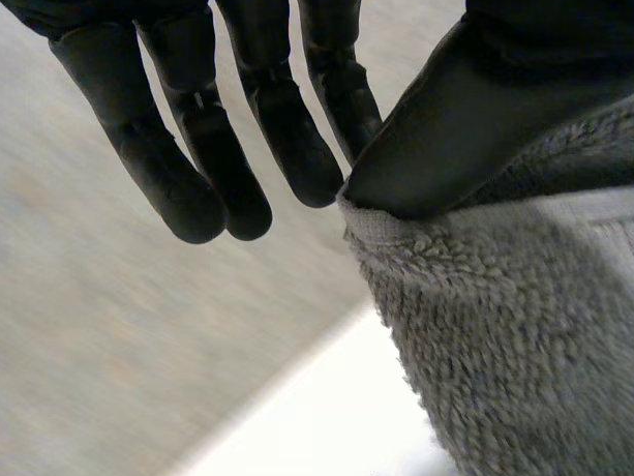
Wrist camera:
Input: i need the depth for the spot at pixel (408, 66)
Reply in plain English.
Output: 25.4 inches, roughly.
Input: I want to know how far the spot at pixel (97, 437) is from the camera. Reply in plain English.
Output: Somewhere near 20.0 inches.
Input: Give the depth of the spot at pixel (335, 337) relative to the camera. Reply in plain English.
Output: I'd estimate 22.2 inches.
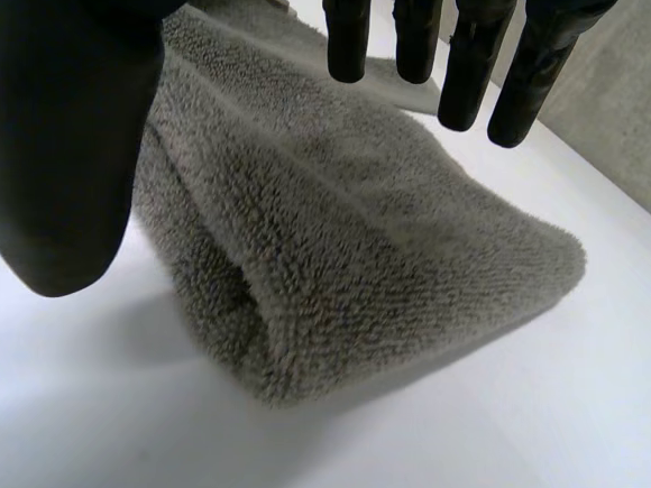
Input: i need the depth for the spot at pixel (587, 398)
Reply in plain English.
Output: 8.4 inches, roughly.
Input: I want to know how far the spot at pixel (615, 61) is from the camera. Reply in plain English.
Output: Somewhere near 22.5 inches.
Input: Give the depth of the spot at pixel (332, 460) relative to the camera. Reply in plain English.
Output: I'd estimate 5.5 inches.
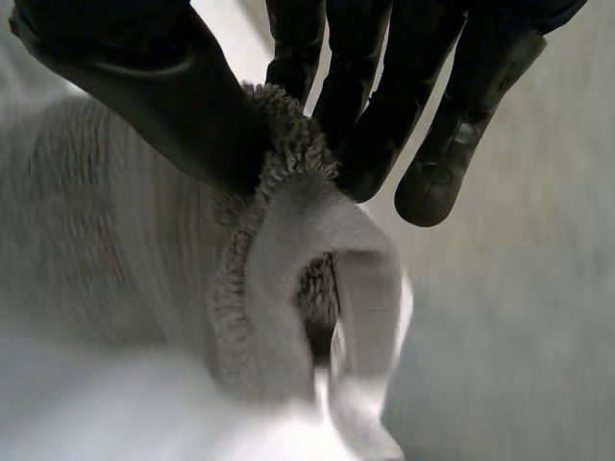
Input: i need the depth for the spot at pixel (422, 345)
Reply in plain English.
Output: 28.4 inches, roughly.
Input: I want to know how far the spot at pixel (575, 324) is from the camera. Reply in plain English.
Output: Somewhere near 23.5 inches.
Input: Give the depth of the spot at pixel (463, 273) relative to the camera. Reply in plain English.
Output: I'd estimate 25.3 inches.
